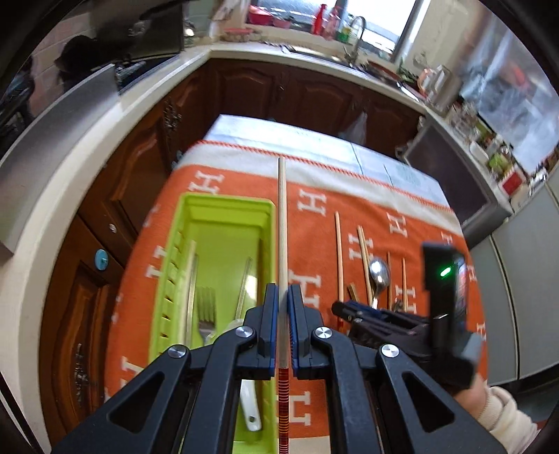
1. How far away from the viewer does the point at (144, 128) sit, in centimeters? Use a full sentence.
The point at (144, 128) is at a depth of 37.2cm.
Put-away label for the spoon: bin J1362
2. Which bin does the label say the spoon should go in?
Bin J1362
3. The long wooden chopstick @ (282, 223) or the fork @ (206, 307), farther from camera? Use a full sentence.
Of the long wooden chopstick @ (282, 223) and the fork @ (206, 307), the one with the larger depth is the fork.
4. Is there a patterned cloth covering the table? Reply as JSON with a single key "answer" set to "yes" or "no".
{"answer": "yes"}
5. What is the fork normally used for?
Picking up and eating food
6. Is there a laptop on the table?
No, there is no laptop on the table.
